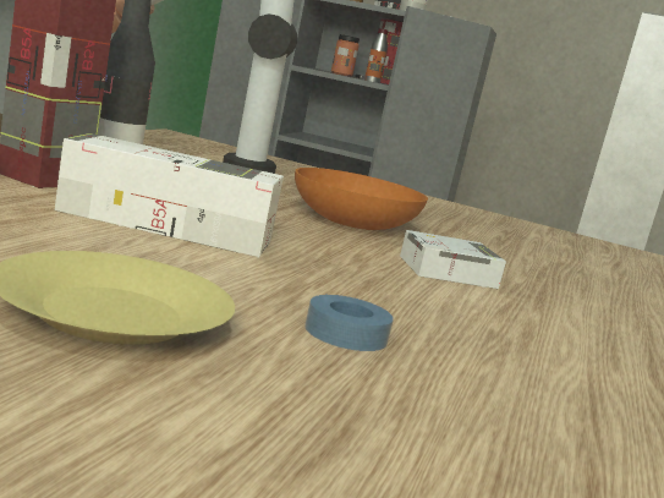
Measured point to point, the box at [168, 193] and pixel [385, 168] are 61.7in apart.
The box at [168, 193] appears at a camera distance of 28.6in.
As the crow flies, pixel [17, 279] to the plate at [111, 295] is 2.5in.
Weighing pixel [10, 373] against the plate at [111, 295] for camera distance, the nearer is pixel [10, 373].
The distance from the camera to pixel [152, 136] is 52.9in.
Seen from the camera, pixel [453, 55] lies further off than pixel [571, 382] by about 65.3in.
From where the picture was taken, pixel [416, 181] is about 91.1in away.
